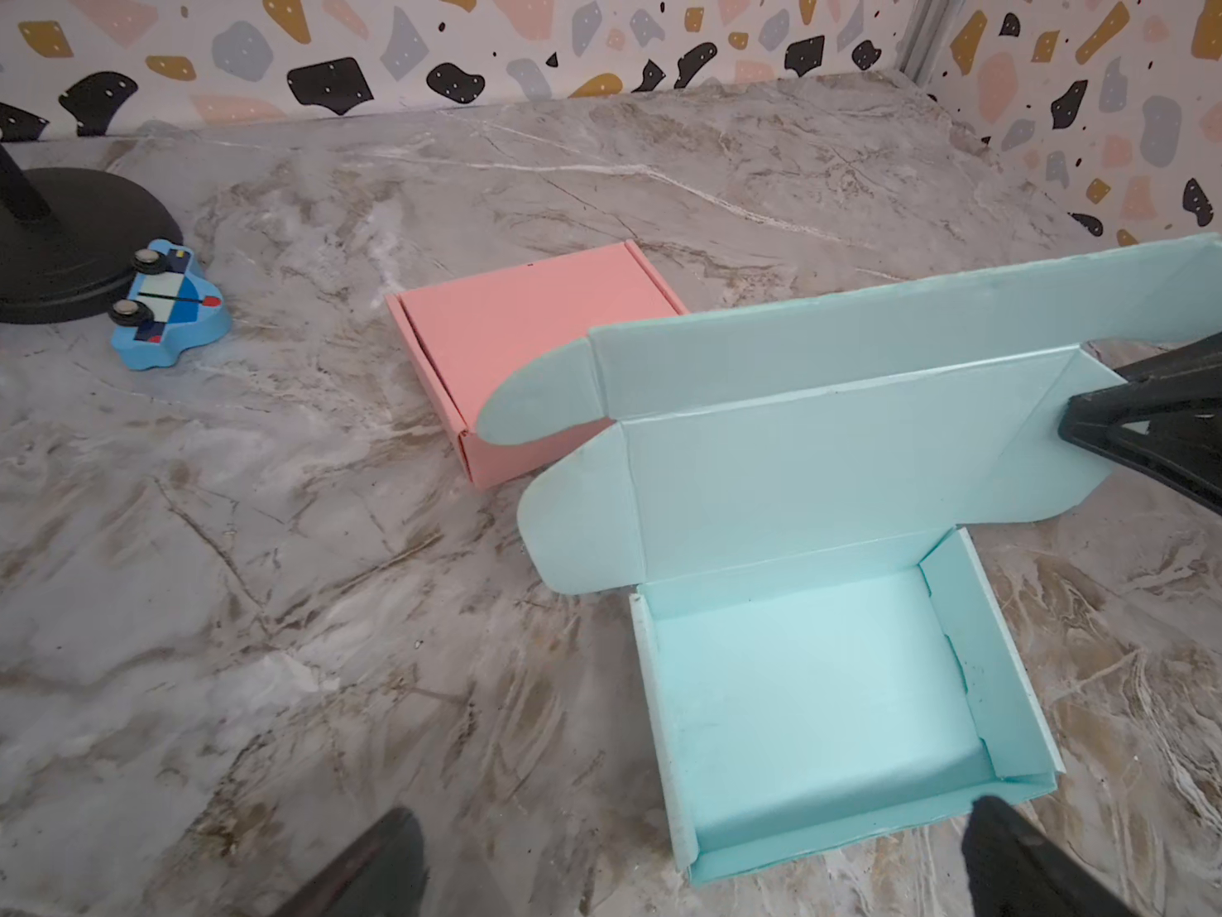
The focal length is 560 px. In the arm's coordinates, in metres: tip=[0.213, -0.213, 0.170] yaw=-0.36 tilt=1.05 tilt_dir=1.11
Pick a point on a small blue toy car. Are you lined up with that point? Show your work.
Small blue toy car: at (169, 315)
Going straight down, the gripper lands at: (615, 882)
Error right in the image ≈ -0.258 m
Error up in the image ≈ 0.245 m
Image right, in the arm's axes = (cos(yaw), sin(yaw)) = (cos(-0.36), sin(-0.36)) = (0.936, -0.352)
Image up, in the arm's axes = (-sin(yaw), cos(yaw)) = (0.352, 0.936)
Move = error right × image right + error up × image up = -0.258 × (0.936, -0.352) + 0.245 × (0.352, 0.936) = (-0.155, 0.320) m
New position = tip + move = (0.213, -0.213) + (-0.155, 0.320) = (0.058, 0.107) m
Distance to move = √((-0.155)² + 0.320²) = 0.356 m
Lined up (within 0.02 m)? 0.356 ≥ 0.02, so no
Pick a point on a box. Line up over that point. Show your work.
Box: at (478, 325)
Going straight down, the gripper lands at: (615, 882)
Error right in the image ≈ -0.094 m
Error up in the image ≈ 0.241 m
Image right, in the arm's axes = (cos(yaw), sin(yaw)) = (cos(-0.36), sin(-0.36)) = (0.936, -0.352)
Image up, in the arm's axes = (-sin(yaw), cos(yaw)) = (0.352, 0.936)
Move = error right × image right + error up × image up = -0.094 × (0.936, -0.352) + 0.241 × (0.352, 0.936) = (-0.003, 0.259) m
New position = tip + move = (0.213, -0.213) + (-0.003, 0.259) = (0.210, 0.046) m
Distance to move = √((-0.003)² + 0.259²) = 0.259 m
Lined up before moving (within 0.02 m)? 0.259 ≥ 0.02, so no
